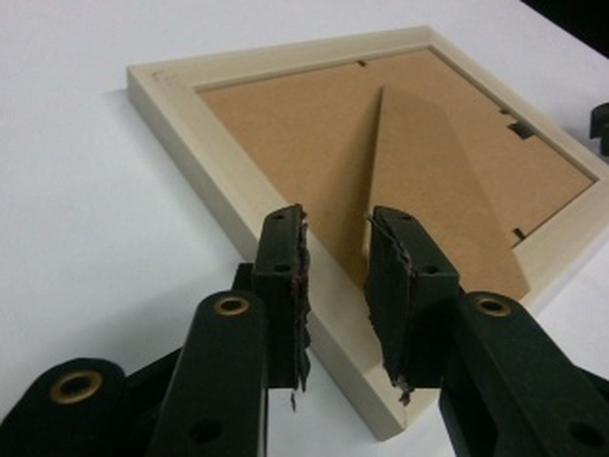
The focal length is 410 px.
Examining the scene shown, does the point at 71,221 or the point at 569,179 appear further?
the point at 569,179

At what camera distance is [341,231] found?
0.593 ft

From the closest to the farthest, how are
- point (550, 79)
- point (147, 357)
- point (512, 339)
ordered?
point (512, 339)
point (147, 357)
point (550, 79)

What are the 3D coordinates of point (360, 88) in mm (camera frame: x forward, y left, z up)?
(254, -34, 86)

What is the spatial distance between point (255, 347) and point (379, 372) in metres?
0.093

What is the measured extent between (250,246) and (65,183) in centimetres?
8.4

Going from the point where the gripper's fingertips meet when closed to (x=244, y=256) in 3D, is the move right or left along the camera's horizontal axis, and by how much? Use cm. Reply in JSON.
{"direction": "left", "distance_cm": 3.4}

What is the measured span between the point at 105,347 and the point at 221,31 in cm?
22.8

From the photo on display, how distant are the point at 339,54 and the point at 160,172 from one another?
14.5cm

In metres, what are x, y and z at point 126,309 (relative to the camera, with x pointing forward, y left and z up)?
(0.148, 0.065, -0.029)

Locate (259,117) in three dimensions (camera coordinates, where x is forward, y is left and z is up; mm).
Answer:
(212, 23, 58)

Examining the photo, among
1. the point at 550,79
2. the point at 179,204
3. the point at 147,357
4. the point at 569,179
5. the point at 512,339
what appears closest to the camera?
the point at 512,339

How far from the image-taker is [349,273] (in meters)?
0.167

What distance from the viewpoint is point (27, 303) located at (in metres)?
0.140

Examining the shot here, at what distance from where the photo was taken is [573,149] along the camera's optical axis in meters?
0.277

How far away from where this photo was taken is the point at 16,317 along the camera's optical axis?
13.6 cm

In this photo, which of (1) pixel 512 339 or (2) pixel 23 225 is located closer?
(1) pixel 512 339

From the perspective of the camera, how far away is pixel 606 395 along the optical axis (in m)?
0.062

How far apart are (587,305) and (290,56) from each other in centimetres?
21.5

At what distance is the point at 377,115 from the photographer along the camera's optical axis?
24.3 centimetres

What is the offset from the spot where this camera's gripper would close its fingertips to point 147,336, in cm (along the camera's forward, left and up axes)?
(3.2, 6.4, -3.2)

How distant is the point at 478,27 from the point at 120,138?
390mm

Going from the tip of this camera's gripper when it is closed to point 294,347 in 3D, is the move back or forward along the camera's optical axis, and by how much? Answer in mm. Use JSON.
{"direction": "back", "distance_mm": 34}

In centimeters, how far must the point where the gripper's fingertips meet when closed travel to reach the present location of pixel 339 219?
7.3

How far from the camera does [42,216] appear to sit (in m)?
0.160

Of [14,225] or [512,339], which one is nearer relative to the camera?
[512,339]

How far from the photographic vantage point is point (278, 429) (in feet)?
0.455
